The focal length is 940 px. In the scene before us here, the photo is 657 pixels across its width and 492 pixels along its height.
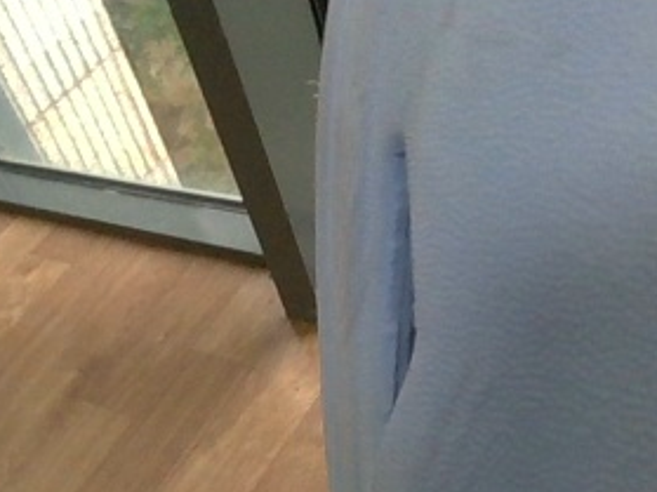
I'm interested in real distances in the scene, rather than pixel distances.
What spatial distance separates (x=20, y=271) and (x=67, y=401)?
12.67 inches

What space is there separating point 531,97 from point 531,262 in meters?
0.01

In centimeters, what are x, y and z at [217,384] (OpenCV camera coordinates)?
(-13.1, 16.5, 109.9)

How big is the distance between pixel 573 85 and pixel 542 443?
2.4 cm

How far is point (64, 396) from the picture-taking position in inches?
45.14

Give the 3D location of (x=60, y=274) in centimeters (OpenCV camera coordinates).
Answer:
(-39.0, 4.2, 135.5)

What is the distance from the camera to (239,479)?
982mm

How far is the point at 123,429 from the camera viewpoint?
1.08 m

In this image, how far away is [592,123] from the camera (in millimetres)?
64

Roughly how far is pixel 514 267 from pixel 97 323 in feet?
4.02

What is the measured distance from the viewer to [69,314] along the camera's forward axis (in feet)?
4.18

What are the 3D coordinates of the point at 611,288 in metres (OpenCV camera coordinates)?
(0.018, 0.003, 0.061)

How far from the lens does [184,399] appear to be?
1.09 meters

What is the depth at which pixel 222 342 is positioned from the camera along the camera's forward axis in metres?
1.15

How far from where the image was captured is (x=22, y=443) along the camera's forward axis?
3.597ft

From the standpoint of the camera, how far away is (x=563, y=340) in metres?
0.06
